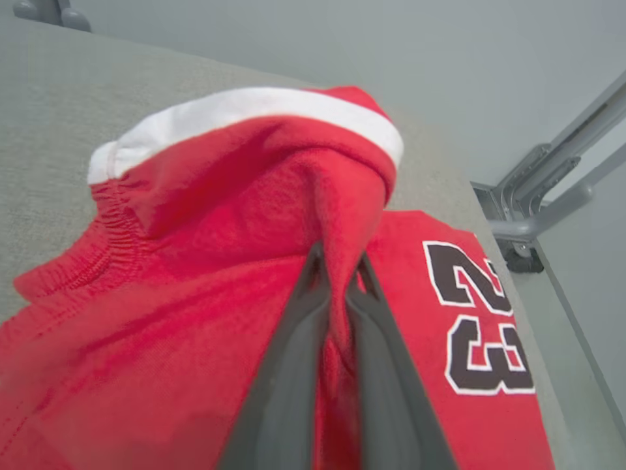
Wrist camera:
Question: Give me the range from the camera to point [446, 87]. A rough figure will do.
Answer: roughly 62 centimeters

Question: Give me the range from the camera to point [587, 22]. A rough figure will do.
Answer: roughly 51 centimeters

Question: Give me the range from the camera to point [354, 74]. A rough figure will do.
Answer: roughly 60 centimeters

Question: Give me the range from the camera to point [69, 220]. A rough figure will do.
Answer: roughly 17 centimeters

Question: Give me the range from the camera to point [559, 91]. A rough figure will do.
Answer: roughly 62 centimeters

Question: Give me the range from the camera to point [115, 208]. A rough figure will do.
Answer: roughly 16 centimeters

